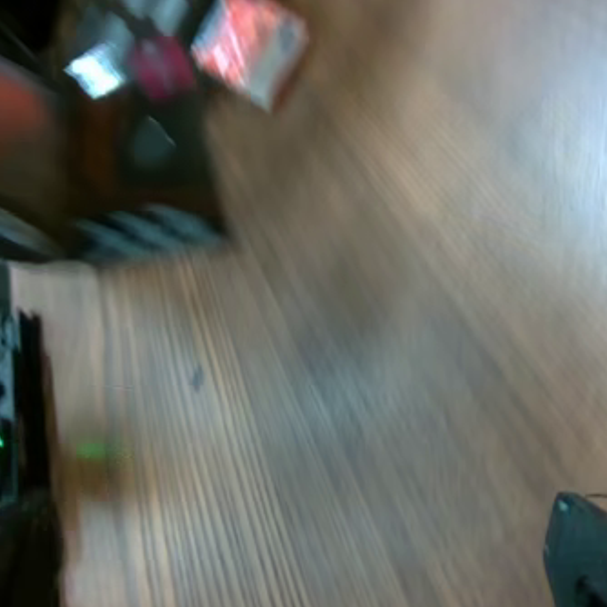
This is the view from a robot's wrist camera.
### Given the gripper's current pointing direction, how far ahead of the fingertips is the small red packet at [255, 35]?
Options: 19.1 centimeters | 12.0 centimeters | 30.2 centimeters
30.2 centimeters

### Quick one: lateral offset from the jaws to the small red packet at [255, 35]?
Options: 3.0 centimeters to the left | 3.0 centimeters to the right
3.0 centimeters to the left

